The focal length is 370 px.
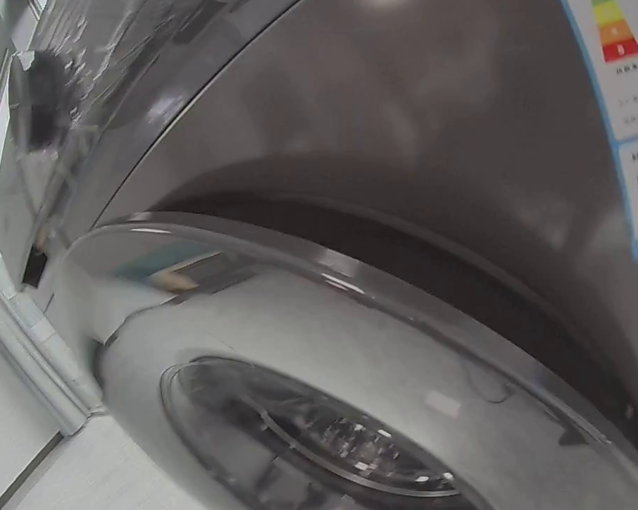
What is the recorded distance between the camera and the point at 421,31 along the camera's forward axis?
96 millimetres

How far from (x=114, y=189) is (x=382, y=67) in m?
0.154

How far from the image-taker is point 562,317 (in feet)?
0.355

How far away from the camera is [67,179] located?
7.94 inches

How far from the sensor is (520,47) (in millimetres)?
85

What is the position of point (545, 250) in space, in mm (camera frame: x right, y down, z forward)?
(71, -4, 104)

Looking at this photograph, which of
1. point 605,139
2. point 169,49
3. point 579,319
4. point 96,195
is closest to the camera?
point 605,139

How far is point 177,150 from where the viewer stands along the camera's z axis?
0.157m

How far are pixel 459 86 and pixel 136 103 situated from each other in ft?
0.427

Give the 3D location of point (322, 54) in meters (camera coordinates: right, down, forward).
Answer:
(0.000, -0.063, 0.112)

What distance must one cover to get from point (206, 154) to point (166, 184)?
0.033 m

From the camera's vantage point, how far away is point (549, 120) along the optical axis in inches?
3.50

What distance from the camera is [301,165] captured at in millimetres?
135

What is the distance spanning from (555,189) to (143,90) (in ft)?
0.519

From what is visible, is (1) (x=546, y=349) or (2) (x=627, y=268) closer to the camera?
(2) (x=627, y=268)

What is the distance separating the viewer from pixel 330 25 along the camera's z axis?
10.7cm

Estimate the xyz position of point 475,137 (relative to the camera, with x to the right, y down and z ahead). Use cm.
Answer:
(4.4, -3.6, 10.2)

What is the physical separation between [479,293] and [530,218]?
3.1 cm

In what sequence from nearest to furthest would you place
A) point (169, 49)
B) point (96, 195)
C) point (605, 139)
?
point (605, 139) → point (169, 49) → point (96, 195)

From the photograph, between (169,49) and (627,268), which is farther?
(169,49)

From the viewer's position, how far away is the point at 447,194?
0.371 feet

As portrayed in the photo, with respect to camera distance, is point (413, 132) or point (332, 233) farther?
point (332, 233)

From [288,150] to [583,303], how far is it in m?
0.115
